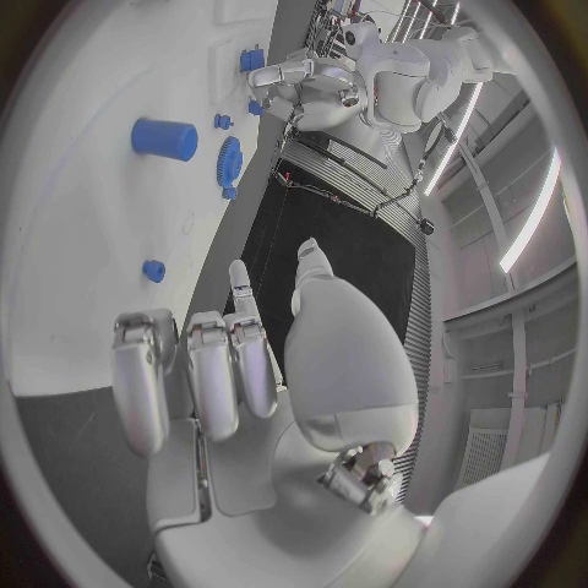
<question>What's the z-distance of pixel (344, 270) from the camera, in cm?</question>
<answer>~110.2 cm</answer>
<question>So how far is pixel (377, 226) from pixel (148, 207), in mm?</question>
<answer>~1440 mm</answer>
